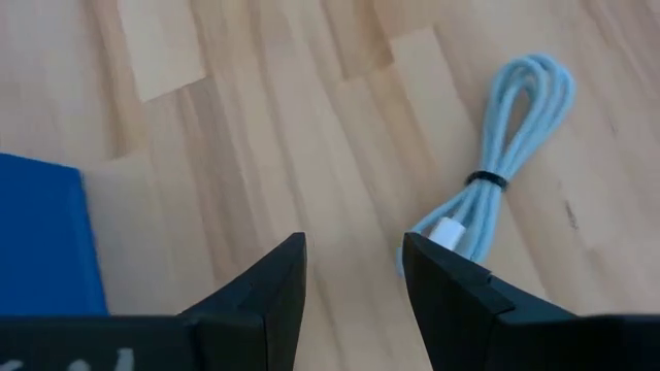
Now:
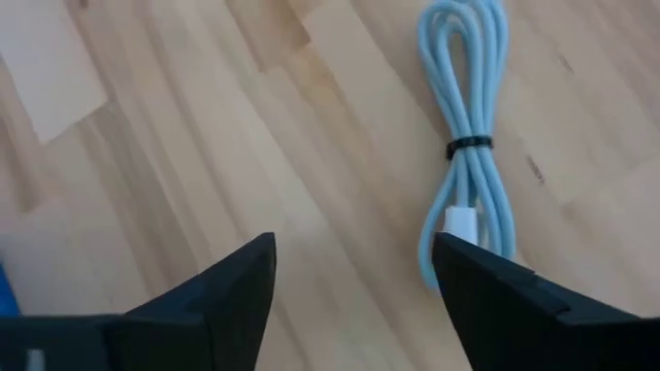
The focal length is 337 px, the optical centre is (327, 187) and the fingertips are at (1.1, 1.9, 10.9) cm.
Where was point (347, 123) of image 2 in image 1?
[412, 141]
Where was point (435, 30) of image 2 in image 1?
[510, 82]
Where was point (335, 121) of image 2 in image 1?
[402, 137]
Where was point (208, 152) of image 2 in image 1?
[285, 141]
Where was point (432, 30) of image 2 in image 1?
[508, 81]
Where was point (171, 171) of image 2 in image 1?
[249, 151]
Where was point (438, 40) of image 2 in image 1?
[507, 91]
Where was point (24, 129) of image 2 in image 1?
[126, 86]
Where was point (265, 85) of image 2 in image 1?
[346, 92]
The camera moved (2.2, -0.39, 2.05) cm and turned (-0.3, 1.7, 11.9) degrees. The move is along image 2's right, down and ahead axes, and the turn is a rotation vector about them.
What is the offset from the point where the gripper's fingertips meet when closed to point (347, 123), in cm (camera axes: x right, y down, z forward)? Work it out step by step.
Match in image 1: (412, 141)
Lens distortion: small
Without the rotation = (412, 141) rotated by (0.3, -1.7, -11.9) degrees = (390, 124)
Parallax in x = 390 - 347 = 43 px
Pixels from centre = 390 - 327 = 63 px
Depth = (focal length · move right - pixels from centre · move ahead) / parallax = (337 · 2.2 - 63 · 2.05) / 43 = (741.4 - 129.15) / 43 = 612.25 / 43 = 14.2 cm
Right of the camera = (x - centre x) · depth / focal length = (347 - 327) · 14.2 / 337 = 0.8 cm
Down from the camera = (y - centre y) · depth / focal length = (123 - 187) · 14.2 / 337 = -2.7 cm
From the fingertips = (right, down, depth) - fingertips = (0.8, -2.7, 14.2) - (1.1, 1.9, 10.9) = (-0.3, -4.6, 3.3) cm
Would closing now pinch that exact spot? no
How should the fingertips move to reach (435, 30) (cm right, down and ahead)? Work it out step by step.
Match in image 1: (510, 82)
Lens distortion: small
Without the rotation = (510, 82) rotated by (0.3, -1.7, -11.9) degrees = (472, 48)
Parallax in x = 472 - 435 = 37 px
Pixels from centre = 472 - 327 = 145 px
Depth = (focal length · move right - pixels from centre · move ahead) / parallax = (337 · 2.2 - 145 · 2.05) / 37 = (741.4 - 297.25) / 37 = 444.15 / 37 = 12.0 cm
Right of the camera = (x - centre x) · depth / focal length = (435 - 327) · 12.0 / 337 = 3.8 cm
Down from the camera = (y - centre y) · depth / focal length = (30 - 187) · 12.0 / 337 = -5.6 cm
From the fingertips = (right, down, depth) - fingertips = (3.8, -5.6, 12.0) - (1.1, 1.9, 10.9) = (2.7, -7.5, 1.1) cm
Would closing now pinch that exact spot? no
